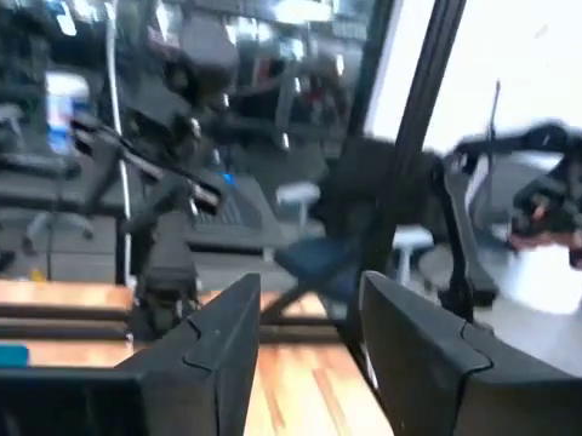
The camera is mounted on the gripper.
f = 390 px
Q: Estimate the camera's range to the spot at <450, 396>.
A. 36 mm B. 62 mm C. 21 mm D. 12 mm
A: B. 62 mm
Q: From the camera's point of view, is the spot at <543, 93> more than 1000 mm away?
A. Yes B. No
A: A. Yes
Q: Looking at this photo, what's the depth of the spot at <420, 302>?
A. 142 mm B. 30 mm C. 85 mm D. 51 mm
A: C. 85 mm
Q: how far away is the spot at <68, 302> from the camera in this shot
A. 706 mm B. 1131 mm
A: A. 706 mm
Q: How far is the spot at <68, 302> located from the spot at <464, 82>?
A. 2651 mm B. 1594 mm C. 958 mm
A: A. 2651 mm
